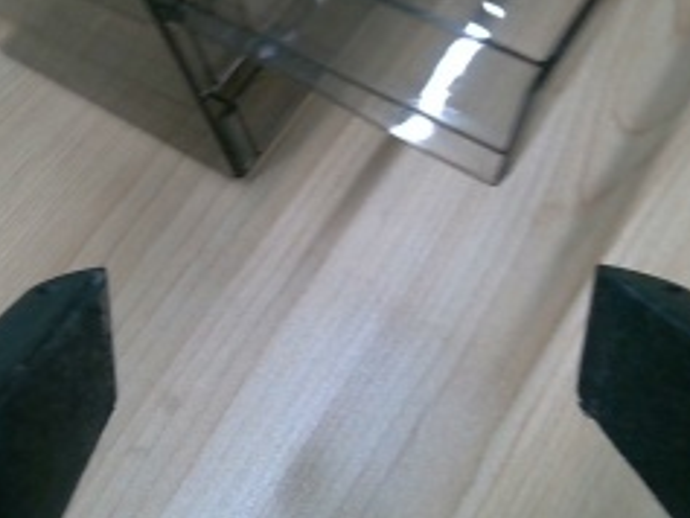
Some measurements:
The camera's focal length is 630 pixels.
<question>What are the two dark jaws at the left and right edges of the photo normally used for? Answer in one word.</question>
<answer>Gripping</answer>
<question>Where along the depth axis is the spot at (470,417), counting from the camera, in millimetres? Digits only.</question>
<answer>172</answer>
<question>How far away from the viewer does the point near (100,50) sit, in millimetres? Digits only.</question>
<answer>178</answer>
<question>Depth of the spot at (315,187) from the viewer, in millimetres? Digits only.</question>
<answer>205</answer>
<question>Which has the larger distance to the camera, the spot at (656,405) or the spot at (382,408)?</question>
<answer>spot at (382,408)</answer>
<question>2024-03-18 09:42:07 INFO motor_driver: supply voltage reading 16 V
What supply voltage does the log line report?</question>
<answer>The log line reports a supply voltage of 16 V.</answer>
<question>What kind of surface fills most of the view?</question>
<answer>It is a light-coloured surface with a wood grain.</answer>
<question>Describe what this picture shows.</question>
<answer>Two dark gripper fingers reach in from either side over a pale wood-grain surface, with a see-through, dark-edged object at the top.</answer>
